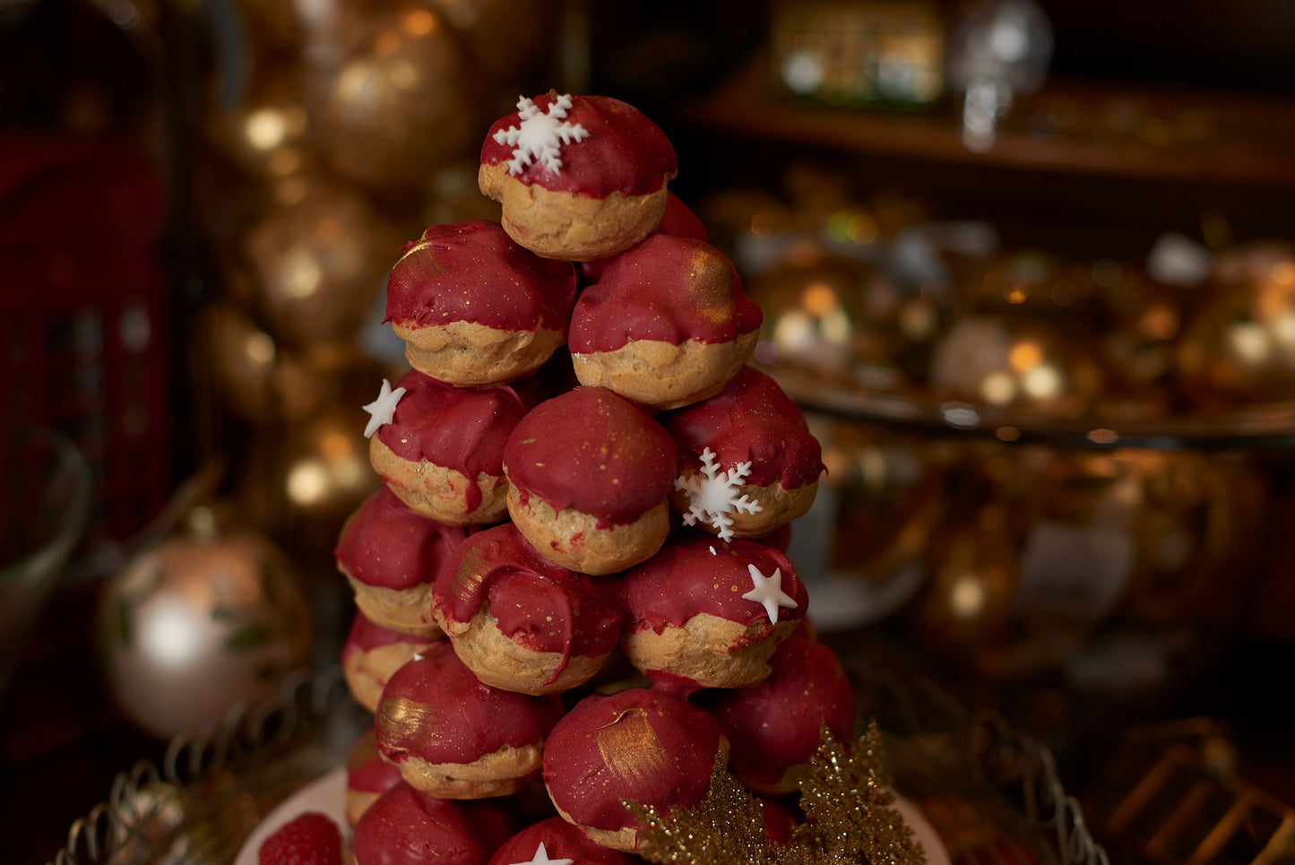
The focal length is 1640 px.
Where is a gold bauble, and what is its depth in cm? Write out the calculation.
Pixel: (201, 628)
Edges: (110, 690), (289, 568)
Apparent size = √((289 − 110)² + (690 − 568)²) = 217 px
Real size ≈ 8.5 cm
Distance from the camera = focal length × real size ÷ apparent size = 1640 × 8.5 ÷ 217 = 64.2 cm
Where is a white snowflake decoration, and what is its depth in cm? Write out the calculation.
Pixel: (540, 134)
Edges: (508, 160), (570, 107)
Apparent size = √((570 − 508)² + (160 − 107)²) = 82 px
Real size ≈ 1.9 cm
Distance from the camera = focal length × real size ÷ apparent size = 1640 × 1.9 ÷ 82 = 38.0 cm
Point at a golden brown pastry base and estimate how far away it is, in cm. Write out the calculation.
Pixel: (571, 216)
Edges: (482, 192), (654, 229)
Apparent size = √((654 − 482)² + (229 − 192)²) = 176 px
Real size ≈ 4.1 cm
Distance from the camera = focal length × real size ÷ apparent size = 1640 × 4.1 ÷ 176 = 38.2 cm
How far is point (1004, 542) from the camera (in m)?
0.689
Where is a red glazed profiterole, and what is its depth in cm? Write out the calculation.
Pixel: (576, 174)
Edges: (480, 163), (665, 184)
Apparent size = √((665 − 480)² + (184 − 163)²) = 186 px
Real size ≈ 4.3 cm
Distance from the camera = focal length × real size ÷ apparent size = 1640 × 4.3 ÷ 186 = 37.9 cm
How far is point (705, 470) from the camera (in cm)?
39.4
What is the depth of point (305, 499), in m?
0.731
